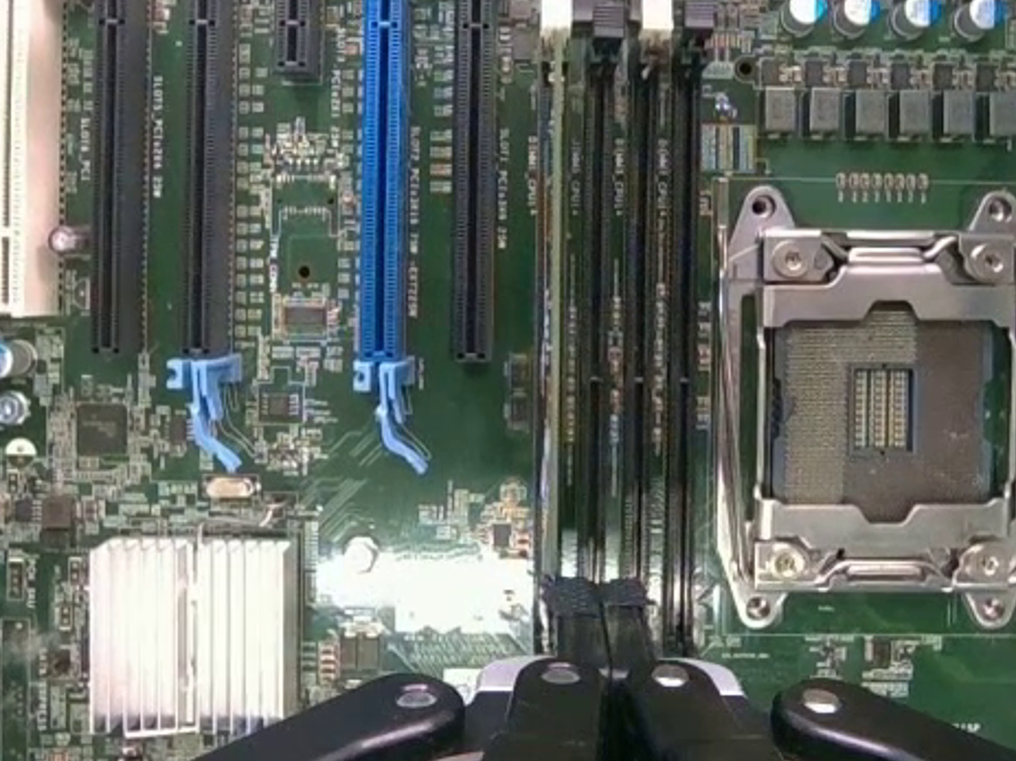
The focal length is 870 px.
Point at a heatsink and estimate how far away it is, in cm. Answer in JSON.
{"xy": [192, 632], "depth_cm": 19.3}
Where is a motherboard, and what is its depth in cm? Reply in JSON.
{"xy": [292, 299], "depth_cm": 20.4}
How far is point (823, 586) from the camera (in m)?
0.20
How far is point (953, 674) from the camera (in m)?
0.21
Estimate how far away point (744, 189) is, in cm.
20.5
